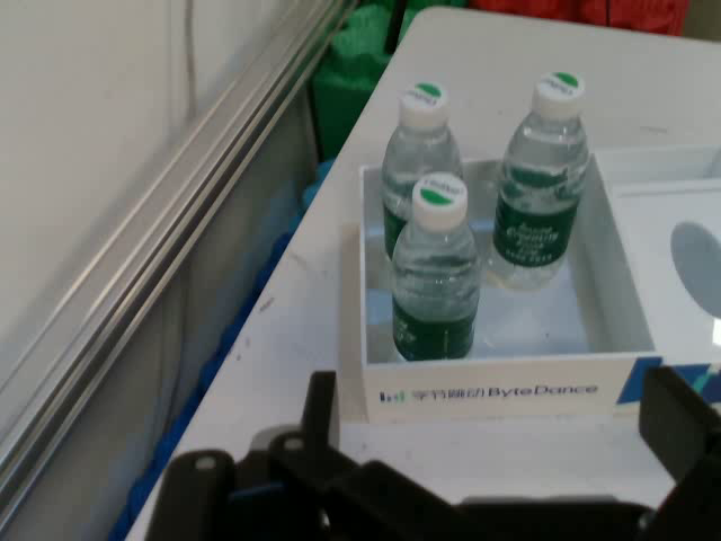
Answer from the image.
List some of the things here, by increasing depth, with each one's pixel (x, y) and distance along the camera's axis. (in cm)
clear plastic water bottle: [436, 260]; 41.7 cm
clear plastic water bottle: [423, 143]; 46.6 cm
clear plastic water bottle: [546, 159]; 47.0 cm
white box: [638, 284]; 47.9 cm
green plastic crate: [355, 60]; 92.8 cm

